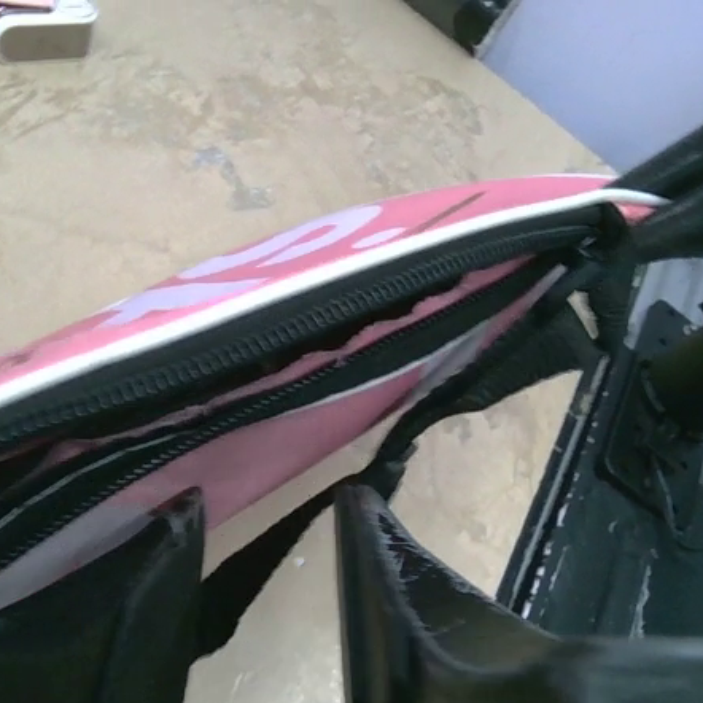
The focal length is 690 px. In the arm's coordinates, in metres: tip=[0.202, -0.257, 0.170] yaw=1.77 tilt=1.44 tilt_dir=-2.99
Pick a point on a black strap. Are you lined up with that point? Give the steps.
Black strap: pixel (541, 349)
Where the gripper would land, going straight down: (156, 663)
Error right in the image ≈ 0.044 m
Error up in the image ≈ 0.026 m
Image right, in the arm's axes = (cos(yaw), sin(yaw)) = (cos(1.77), sin(1.77)) = (-0.198, 0.980)
Image up, in the arm's axes = (-sin(yaw), cos(yaw)) = (-0.980, -0.198)
Move = error right × image right + error up × image up = 0.044 × (-0.198, 0.980) + 0.026 × (-0.980, -0.198) = (-0.034, 0.038) m
New position = tip + move = (0.202, -0.257) + (-0.034, 0.038) = (0.168, -0.219) m
Length of the move = √((-0.034)² + 0.038²) = 0.051 m
Lined up (within 0.02 m)? 0.051 ≥ 0.02, so no
